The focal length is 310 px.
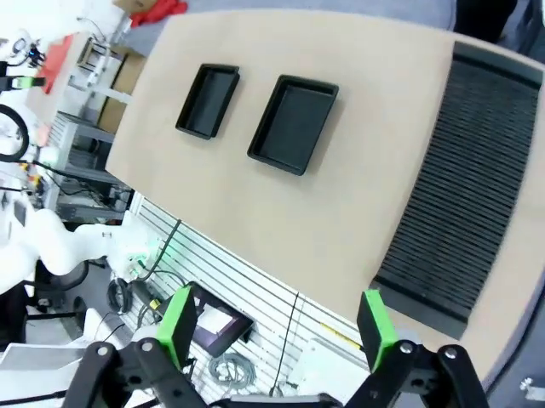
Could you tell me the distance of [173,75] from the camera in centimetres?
82.0

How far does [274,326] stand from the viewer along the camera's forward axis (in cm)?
74.1

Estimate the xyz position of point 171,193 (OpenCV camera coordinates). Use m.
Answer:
(-0.262, -0.050, 0.769)

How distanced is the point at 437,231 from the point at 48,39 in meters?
3.574

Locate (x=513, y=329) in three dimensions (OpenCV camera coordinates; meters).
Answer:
(0.411, 0.198, 0.369)

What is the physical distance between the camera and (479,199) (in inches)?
16.04

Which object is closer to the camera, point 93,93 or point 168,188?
point 168,188

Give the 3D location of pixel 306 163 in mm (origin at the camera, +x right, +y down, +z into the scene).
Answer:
(65, -90, 554)

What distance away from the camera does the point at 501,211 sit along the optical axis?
1.265 ft

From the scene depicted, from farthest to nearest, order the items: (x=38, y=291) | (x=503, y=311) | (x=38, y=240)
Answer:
(x=38, y=291)
(x=38, y=240)
(x=503, y=311)

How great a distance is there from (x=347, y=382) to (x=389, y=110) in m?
0.594

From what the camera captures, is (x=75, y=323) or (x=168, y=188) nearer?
(x=168, y=188)

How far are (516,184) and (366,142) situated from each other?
283 millimetres

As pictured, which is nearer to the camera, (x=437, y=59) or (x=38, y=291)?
(x=437, y=59)

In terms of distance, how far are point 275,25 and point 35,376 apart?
1234mm

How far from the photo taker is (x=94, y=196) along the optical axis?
214.9 cm

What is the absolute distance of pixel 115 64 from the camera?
78.46 inches

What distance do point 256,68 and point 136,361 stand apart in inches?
27.72

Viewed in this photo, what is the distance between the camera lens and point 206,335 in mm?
723

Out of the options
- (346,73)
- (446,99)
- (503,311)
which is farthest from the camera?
(346,73)

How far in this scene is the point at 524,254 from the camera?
0.375 metres

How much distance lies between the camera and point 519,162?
37.4 cm

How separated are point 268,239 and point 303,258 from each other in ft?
0.282
